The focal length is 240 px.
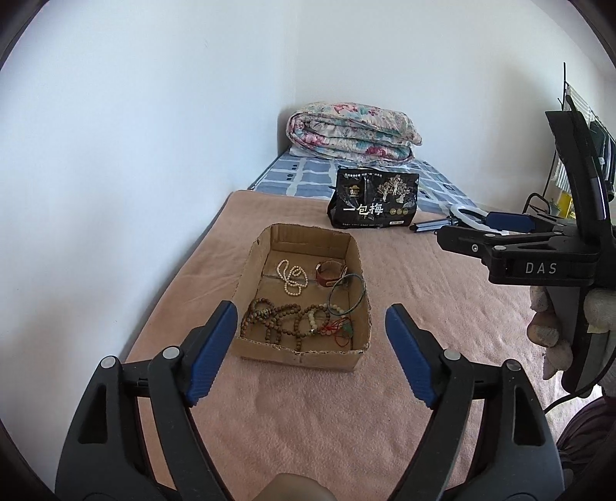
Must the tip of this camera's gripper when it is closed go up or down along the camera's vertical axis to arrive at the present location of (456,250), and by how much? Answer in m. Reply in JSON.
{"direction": "up", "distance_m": 0.029}

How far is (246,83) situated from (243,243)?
1.747ft

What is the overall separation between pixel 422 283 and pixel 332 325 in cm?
22.7

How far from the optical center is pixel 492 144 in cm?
143.2

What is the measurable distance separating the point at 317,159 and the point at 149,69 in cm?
103.4

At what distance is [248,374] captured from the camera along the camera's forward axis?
0.874 ft

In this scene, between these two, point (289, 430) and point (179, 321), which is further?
point (179, 321)

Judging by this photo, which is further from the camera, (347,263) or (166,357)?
(347,263)

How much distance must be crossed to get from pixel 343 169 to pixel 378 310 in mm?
322

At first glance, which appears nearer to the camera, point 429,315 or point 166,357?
point 166,357

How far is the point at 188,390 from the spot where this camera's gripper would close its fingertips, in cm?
8.2

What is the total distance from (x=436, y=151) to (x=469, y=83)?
68.3 centimetres

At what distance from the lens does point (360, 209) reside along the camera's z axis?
574mm

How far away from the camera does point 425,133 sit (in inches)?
59.52

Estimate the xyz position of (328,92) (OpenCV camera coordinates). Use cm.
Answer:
(13.9, -105.6, 143.3)

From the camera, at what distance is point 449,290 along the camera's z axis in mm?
418

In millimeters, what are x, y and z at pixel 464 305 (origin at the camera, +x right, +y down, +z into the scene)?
(305, 123, 382)

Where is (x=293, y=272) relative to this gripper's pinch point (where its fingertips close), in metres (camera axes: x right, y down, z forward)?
(-0.027, 0.018, 0.292)

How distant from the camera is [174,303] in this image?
13.41 inches

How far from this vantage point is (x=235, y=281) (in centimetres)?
40.3

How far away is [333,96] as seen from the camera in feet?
4.755

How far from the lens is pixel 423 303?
387 mm

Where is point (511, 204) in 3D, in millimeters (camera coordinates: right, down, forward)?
(1967, -368, 1663)

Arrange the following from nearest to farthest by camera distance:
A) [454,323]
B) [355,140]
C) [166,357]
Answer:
1. [166,357]
2. [454,323]
3. [355,140]

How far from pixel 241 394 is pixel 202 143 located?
1.615 ft

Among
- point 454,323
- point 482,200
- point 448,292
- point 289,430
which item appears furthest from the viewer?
point 482,200

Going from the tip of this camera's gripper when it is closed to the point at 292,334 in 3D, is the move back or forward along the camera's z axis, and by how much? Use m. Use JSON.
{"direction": "forward", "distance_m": 0.177}
